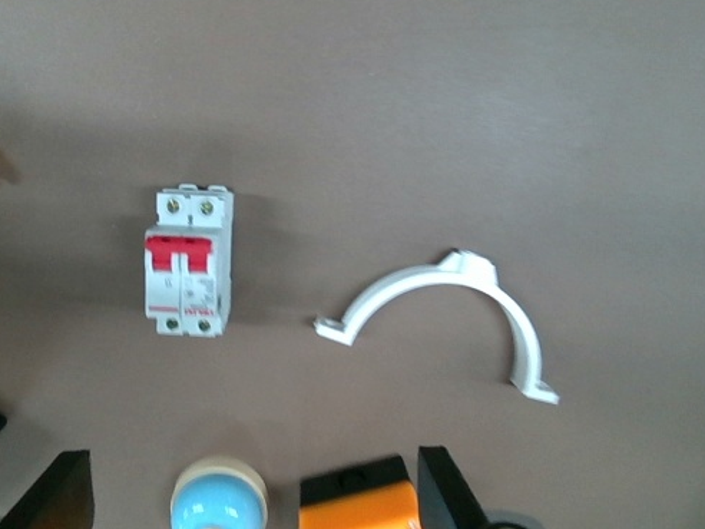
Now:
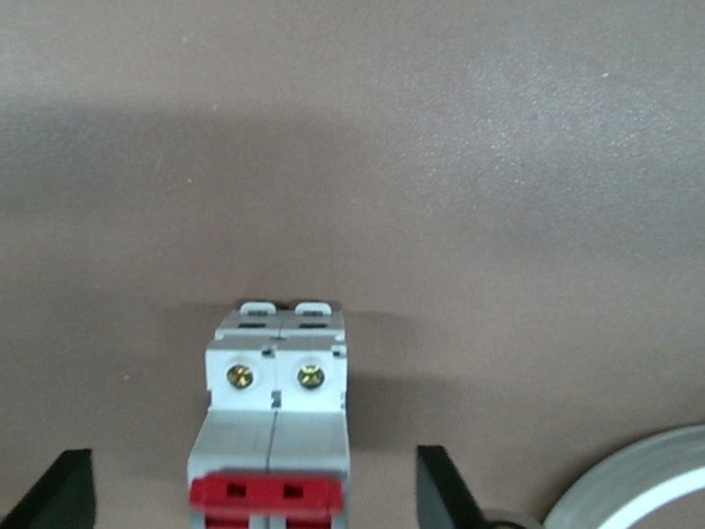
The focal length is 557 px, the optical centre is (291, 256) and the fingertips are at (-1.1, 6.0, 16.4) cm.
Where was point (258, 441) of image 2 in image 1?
[178, 230]
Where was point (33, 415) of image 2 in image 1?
[58, 246]
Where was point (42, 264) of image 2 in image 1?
[69, 159]
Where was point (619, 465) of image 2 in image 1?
[378, 284]
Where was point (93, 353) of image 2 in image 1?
[95, 211]
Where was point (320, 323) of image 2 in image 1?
[217, 191]
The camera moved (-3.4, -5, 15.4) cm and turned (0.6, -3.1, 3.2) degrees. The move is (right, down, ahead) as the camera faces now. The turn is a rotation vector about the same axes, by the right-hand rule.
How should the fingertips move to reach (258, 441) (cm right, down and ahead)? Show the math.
Same point in image 1: (178, 230)
Lens distortion: small
Without the rotation = (178, 230) rotated by (-0.6, 3.1, -3.2) degrees = (208, 242)
Shift in y = 242 - 441 = -199 px
Pixels from centre = 242 - 256 = -14 px
Depth = (focal length * move down - pixels from centre * move ahead) / shift = (557 * (-5) - (-14) * 15.4) / (-199) = (-2785 - (-215.6)) / (-199) = -2569.4 / (-199) = 12.9 cm
Right of the camera = (x - centre x) * depth / focal length = (258 - 291) * 12.9 / 557 = -0.8 cm
Down from the camera = (y - centre y) * depth / focal length = (441 - 256) * 12.9 / 557 = 4.3 cm
From the fingertips = (right, down, depth) - fingertips = (-0.8, 4.3, 12.9) - (-1.1, 6.0, 16.4) = (0.3, -1.7, -3.5) cm
Between the fingers? no
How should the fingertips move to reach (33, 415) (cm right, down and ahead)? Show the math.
Same point in image 1: (58, 246)
Lens distortion: small
Without the rotation = (58, 246) rotated by (-0.6, 3.1, -3.2) degrees = (93, 264)
Shift in y = 264 - 415 = -151 px
Pixels from centre = 264 - 256 = 8 px
Depth = (focal length * move down - pixels from centre * move ahead) / shift = (557 * (-5) - 8 * 15.4) / (-151) = (-2785 - 123.2) / (-151) = -2908.2 / (-151) = 19.3 cm
Right of the camera = (x - centre x) * depth / focal length = (33 - 291) * 19.3 / 557 = -8.9 cm
Down from the camera = (y - centre y) * depth / focal length = (415 - 256) * 19.3 / 557 = 5.5 cm
From the fingertips = (right, down, depth) - fingertips = (-8.9, 5.5, 19.3) - (-1.1, 6.0, 16.4) = (-7.8, -0.5, 2.9) cm
Between the fingers? no
